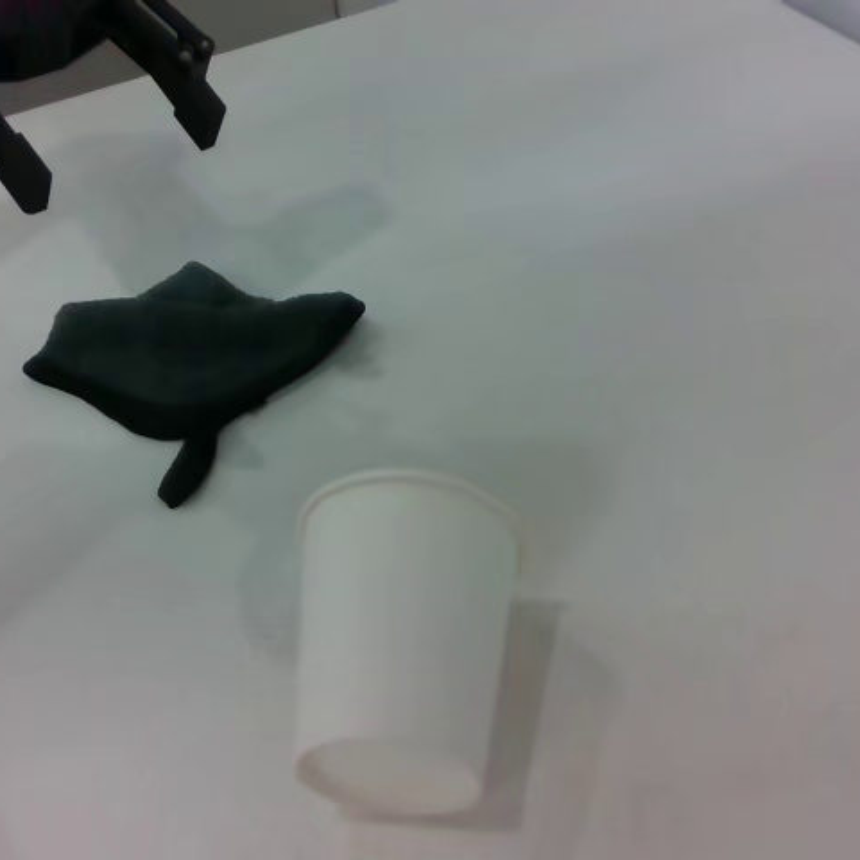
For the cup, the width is 61 mm.
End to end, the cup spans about 102 mm.
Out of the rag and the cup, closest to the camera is the cup.
